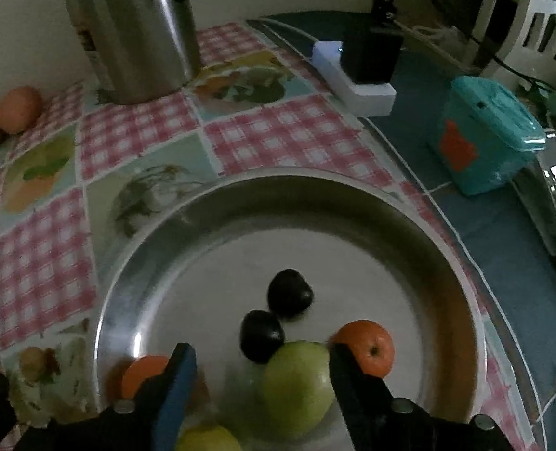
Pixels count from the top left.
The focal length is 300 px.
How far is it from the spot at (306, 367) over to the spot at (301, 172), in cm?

About 12.1 cm apart.

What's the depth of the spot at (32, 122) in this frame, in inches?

Approximately 11.8 in.

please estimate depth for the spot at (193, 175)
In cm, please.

The camera is 23.4 cm from the spot at (193, 175).

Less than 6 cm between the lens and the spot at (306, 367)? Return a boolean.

false

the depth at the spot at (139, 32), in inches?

About 8.9 in.

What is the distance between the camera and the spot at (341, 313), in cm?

Approximately 18.1 cm.

